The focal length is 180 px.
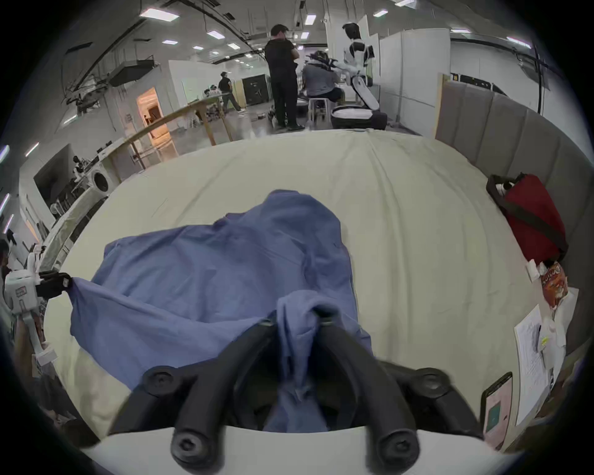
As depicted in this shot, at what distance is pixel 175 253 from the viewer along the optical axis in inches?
10.74

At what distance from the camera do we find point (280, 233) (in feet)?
0.827

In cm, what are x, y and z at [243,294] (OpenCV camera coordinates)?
(-6.9, 7.3, 21.2)

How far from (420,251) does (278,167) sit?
401 millimetres

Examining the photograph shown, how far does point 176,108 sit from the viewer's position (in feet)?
13.410

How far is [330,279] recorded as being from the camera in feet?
0.711

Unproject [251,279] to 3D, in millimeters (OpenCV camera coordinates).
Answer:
(-60, 55, 225)

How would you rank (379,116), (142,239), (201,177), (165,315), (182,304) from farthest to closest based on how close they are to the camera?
(379,116)
(201,177)
(142,239)
(182,304)
(165,315)

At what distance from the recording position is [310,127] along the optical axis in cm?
235.5

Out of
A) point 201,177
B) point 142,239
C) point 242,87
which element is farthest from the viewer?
point 242,87

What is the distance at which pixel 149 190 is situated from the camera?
537mm

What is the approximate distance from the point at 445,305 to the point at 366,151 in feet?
1.649

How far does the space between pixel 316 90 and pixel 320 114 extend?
0.686 m

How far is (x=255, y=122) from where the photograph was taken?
3210mm

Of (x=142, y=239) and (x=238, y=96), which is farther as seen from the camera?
(x=238, y=96)

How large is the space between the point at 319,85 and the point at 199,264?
9.253ft

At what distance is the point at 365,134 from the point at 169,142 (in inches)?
250.89

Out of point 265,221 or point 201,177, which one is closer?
point 265,221

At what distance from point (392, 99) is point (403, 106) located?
366 mm

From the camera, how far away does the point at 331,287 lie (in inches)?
8.26

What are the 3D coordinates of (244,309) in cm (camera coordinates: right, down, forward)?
(-6.4, 8.8, 19.9)

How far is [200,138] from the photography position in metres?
3.447

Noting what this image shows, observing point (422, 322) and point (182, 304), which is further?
point (182, 304)
